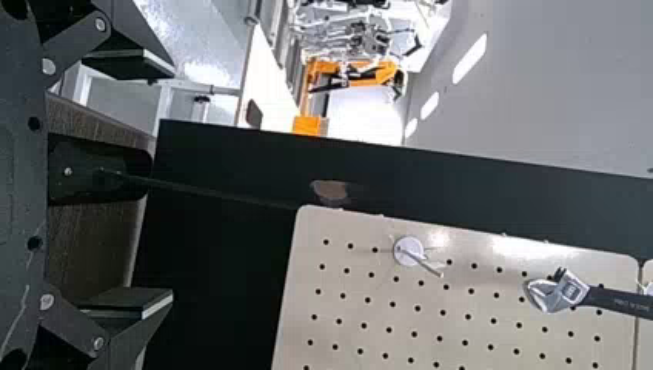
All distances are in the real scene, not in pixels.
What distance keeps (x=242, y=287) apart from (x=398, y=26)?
13.932 feet

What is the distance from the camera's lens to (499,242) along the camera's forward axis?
1.273ft

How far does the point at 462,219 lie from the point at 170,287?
0.46m

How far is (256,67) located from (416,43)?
3.01 metres

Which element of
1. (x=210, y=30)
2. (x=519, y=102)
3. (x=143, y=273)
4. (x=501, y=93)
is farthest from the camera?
(x=501, y=93)

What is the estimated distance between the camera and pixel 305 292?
39.0 cm

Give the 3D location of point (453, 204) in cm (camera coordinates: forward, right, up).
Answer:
(47.6, 18.1, -2.9)

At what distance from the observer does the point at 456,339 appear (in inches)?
14.86

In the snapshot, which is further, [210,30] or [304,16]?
[304,16]

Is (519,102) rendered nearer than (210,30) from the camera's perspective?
No

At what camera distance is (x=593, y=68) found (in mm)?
2469

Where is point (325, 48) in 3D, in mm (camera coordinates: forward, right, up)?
(4401, -15, 1791)

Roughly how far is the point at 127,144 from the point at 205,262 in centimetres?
21.2

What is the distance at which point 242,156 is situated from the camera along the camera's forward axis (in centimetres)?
52.1

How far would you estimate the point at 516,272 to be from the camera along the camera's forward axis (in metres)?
0.38

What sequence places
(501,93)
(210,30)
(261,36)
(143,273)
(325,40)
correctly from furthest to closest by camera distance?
(325,40)
(501,93)
(210,30)
(261,36)
(143,273)

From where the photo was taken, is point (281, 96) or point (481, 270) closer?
point (481, 270)

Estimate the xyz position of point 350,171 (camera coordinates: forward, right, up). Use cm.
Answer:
(50.1, 3.5, 1.8)

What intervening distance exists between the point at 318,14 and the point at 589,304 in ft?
15.70

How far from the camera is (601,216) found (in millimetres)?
448

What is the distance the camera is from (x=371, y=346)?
1.250 feet

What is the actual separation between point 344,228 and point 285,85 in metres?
1.30

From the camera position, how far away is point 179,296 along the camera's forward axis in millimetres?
520
